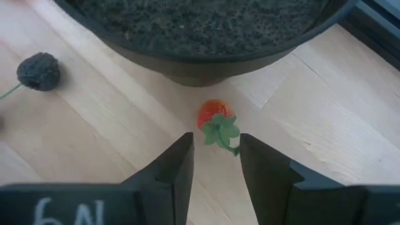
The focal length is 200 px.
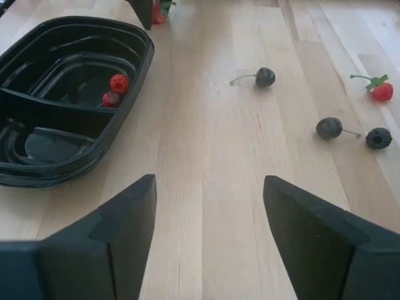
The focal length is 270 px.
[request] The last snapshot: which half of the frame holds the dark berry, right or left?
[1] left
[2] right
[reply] [2]
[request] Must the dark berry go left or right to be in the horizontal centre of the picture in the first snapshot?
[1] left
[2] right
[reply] [2]
